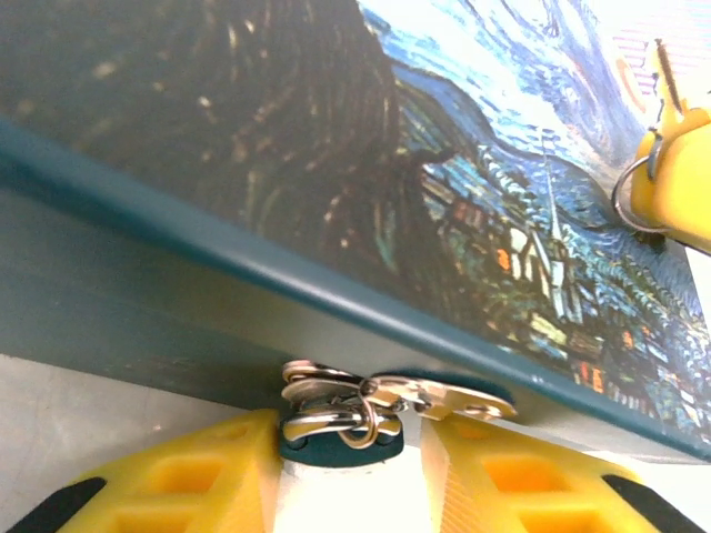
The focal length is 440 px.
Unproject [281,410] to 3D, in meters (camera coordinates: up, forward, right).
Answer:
(-0.031, 0.094, -0.015)

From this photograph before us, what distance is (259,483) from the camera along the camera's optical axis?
7.3cm

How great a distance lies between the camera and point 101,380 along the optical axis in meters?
0.088

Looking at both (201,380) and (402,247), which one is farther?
(201,380)

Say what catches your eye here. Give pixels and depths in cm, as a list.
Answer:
- silvery metal hasp (456, 398): 5.6 cm

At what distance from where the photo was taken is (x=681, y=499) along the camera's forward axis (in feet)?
0.809

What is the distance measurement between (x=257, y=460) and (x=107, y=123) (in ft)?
0.196

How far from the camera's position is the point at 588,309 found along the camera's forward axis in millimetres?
67

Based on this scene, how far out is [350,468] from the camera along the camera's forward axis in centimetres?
8.3

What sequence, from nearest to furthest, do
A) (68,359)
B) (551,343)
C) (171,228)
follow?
(171,228) → (551,343) → (68,359)

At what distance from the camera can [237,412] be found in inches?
4.03

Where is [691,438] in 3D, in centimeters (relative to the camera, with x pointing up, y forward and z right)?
(-2.9, 7.3, 5.8)

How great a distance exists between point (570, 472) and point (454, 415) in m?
0.023

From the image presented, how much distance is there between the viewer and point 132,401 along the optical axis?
9.1 cm

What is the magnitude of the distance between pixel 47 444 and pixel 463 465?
0.245 ft

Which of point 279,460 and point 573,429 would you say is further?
point 279,460

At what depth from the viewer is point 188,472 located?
7.1 centimetres

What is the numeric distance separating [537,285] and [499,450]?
1.16 inches
